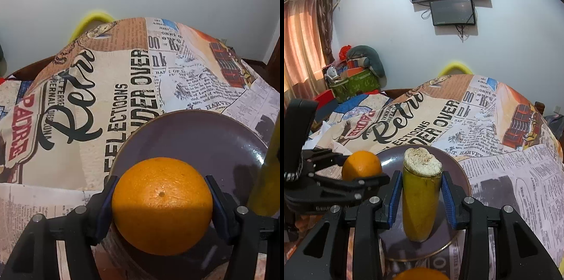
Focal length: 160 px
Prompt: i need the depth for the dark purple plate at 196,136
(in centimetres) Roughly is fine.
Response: 17

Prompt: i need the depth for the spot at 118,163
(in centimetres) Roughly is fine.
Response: 15

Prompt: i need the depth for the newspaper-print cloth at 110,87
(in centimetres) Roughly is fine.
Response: 28

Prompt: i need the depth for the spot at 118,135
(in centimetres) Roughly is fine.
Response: 19

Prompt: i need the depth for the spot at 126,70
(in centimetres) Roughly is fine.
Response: 31

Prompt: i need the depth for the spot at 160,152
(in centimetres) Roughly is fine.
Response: 16

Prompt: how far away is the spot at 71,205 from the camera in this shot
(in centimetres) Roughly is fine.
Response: 13

